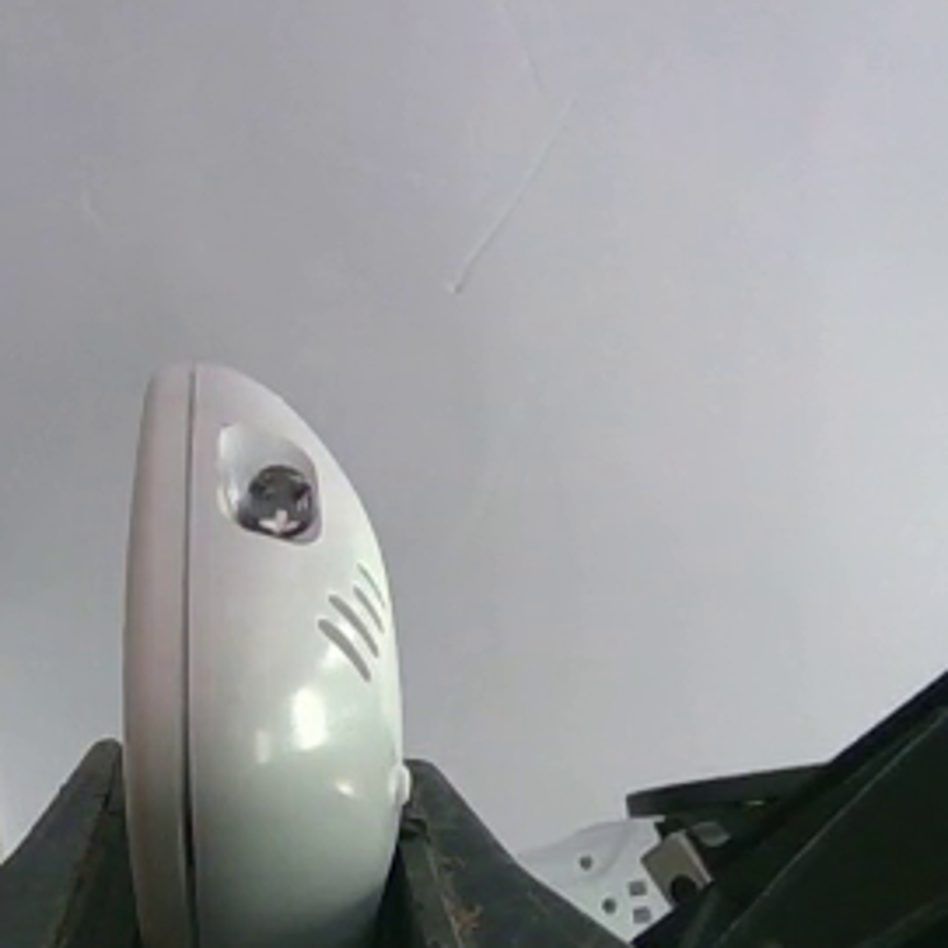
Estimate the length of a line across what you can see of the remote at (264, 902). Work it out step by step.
Physical size: about 1.8 cm
Opposite edges: (138, 902), (379, 902)
Apparent size = 379 - 138 = 241 px
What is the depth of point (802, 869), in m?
0.20
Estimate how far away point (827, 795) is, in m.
0.23
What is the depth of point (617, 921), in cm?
51.2
